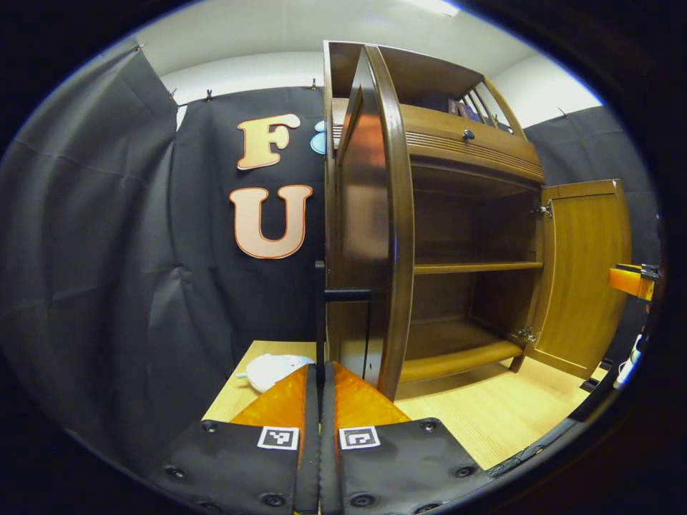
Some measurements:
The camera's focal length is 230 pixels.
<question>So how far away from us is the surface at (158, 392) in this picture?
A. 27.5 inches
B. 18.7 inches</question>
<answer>B. 18.7 inches</answer>
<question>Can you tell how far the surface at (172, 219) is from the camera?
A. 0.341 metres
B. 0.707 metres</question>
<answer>B. 0.707 metres</answer>
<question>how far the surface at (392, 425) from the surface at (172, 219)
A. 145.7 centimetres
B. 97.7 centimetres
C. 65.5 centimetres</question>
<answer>B. 97.7 centimetres</answer>
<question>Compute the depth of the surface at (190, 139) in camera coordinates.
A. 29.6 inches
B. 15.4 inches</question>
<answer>A. 29.6 inches</answer>
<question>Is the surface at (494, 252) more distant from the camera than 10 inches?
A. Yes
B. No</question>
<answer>A. Yes</answer>
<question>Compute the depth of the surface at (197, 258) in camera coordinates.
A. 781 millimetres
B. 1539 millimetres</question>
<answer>A. 781 millimetres</answer>
